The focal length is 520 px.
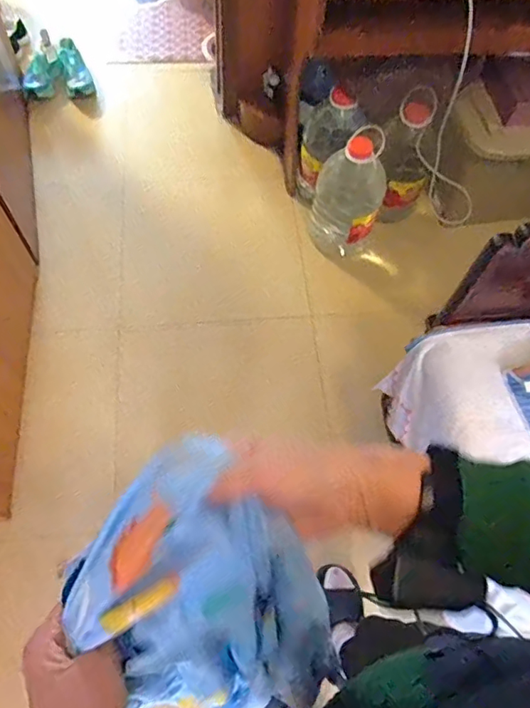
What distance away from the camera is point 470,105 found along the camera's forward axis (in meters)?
1.630

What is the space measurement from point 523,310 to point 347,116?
0.986 metres

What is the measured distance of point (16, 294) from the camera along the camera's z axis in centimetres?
146.9

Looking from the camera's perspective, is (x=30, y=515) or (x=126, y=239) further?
(x=126, y=239)

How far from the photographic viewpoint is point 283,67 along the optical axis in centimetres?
188.7

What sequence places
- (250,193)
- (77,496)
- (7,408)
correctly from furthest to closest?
(250,193)
(77,496)
(7,408)

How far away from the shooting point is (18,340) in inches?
57.97

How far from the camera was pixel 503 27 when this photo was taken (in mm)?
1521

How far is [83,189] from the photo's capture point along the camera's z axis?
6.795 feet

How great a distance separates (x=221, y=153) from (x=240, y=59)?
1.152 feet

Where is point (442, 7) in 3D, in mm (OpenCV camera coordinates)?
(466, -910, 1366)

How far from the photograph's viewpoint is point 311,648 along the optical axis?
0.464 metres

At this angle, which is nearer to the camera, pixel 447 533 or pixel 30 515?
pixel 447 533

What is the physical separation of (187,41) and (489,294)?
2.159m

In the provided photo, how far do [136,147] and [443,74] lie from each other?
3.870 feet

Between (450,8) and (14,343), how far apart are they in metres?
1.465

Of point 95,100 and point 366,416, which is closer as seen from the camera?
point 366,416

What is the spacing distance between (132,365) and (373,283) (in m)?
0.881

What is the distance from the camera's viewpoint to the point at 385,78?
1592mm

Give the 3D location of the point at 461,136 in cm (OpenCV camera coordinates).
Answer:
(61.6, -68.3, 163.4)

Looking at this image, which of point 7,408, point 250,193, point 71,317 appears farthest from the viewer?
point 250,193

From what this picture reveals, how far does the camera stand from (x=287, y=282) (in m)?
1.784

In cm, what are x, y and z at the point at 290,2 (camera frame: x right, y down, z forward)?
(8.0, -109.6, 162.0)
